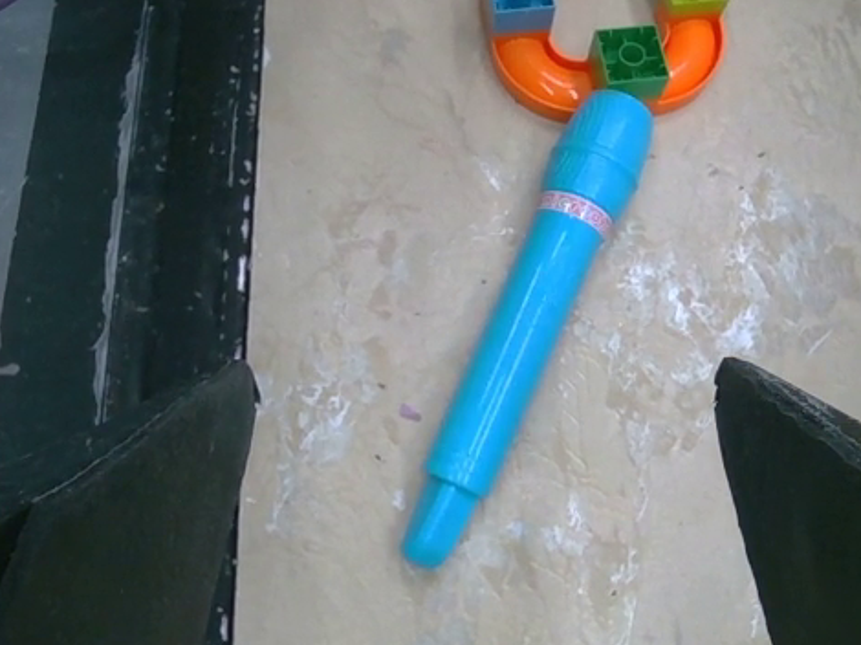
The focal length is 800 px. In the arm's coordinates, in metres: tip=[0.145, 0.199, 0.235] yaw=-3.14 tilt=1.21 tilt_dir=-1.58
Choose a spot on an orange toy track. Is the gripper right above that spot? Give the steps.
Orange toy track: at (546, 79)
Spot straight below the gripper: (460, 530)
Gap right in the picture ≈ 0.041 m
Gap up in the picture ≈ 0.226 m
Picture right, in the arm's axes = (cos(yaw), sin(yaw)) = (cos(-3.14), sin(-3.14)) = (-1.000, -0.002)
Picture up, in the arm's axes = (-sin(yaw), cos(yaw)) = (0.002, -1.000)
Move = gap right × picture right + gap up × picture up = 0.041 × (-1.000, -0.002) + 0.226 × (0.002, -1.000) = (-0.041, -0.226) m
Goal = tip + move = (0.145, 0.199) + (-0.041, -0.226) = (0.104, -0.027) m
Length of the move = √((-0.041)² + (-0.226)²) = 0.230 m
Lined up (within 0.02 m)? 0.230 ≥ 0.02, so no
